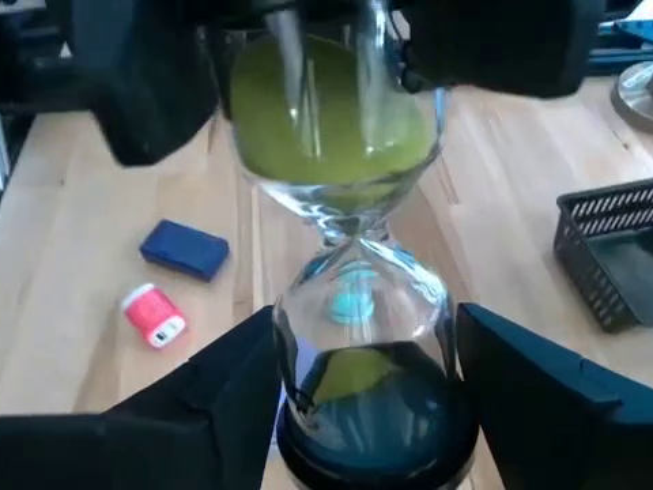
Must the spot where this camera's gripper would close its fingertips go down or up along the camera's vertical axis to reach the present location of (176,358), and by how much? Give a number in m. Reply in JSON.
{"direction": "down", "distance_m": 0.064}

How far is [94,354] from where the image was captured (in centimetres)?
32.3

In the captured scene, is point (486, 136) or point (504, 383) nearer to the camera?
point (504, 383)

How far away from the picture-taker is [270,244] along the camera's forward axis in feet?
1.238

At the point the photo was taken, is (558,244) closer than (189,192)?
Yes

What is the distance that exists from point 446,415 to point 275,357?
37mm

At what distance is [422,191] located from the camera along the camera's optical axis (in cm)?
41.0

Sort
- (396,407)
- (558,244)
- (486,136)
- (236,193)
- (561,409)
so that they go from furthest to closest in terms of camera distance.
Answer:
1. (486,136)
2. (236,193)
3. (558,244)
4. (396,407)
5. (561,409)

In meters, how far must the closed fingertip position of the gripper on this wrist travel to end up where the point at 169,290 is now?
0.280

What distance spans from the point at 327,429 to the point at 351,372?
13 millimetres

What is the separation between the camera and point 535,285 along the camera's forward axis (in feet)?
1.154

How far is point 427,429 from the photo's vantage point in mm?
87

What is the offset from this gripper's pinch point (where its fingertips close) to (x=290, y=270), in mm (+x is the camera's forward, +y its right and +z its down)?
(254, -43, 2)

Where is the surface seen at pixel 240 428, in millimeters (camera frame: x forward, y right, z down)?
(70, -14, 29)

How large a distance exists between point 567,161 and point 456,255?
0.568ft

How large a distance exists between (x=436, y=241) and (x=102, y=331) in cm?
27.5

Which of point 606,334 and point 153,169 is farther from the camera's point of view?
point 153,169

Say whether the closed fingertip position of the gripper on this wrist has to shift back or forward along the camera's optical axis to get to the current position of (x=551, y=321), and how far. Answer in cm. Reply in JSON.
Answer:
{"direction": "forward", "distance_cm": 22.4}

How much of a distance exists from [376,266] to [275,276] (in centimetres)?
27.5

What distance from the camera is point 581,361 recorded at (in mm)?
73

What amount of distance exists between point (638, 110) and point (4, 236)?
62.6 cm

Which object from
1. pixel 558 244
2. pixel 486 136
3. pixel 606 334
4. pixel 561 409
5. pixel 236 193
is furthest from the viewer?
pixel 486 136

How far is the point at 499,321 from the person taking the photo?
92 millimetres

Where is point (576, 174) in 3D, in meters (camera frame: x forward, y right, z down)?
(0.421, 0.245, -0.069)

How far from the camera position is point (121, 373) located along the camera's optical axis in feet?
1.032

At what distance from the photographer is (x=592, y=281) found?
0.319 metres

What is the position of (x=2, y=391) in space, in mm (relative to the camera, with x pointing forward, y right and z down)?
(308, -226, 102)
